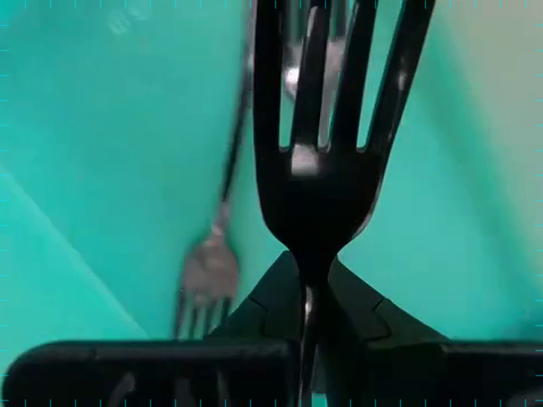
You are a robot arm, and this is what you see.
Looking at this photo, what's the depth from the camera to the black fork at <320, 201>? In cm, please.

Close to 8.2 cm.

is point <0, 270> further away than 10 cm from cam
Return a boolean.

true

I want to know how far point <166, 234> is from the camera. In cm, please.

16.4 cm, roughly.

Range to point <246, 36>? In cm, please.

The camera is 14.3 cm from point <246, 36>.

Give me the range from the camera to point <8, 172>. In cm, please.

It's 15.2 cm away.

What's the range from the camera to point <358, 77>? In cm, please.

Somewhere near 7.8 cm.

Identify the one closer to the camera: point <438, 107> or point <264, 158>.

Point <264, 158> is nearer the lens.

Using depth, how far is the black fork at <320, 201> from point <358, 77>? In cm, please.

I get 2.8 cm.

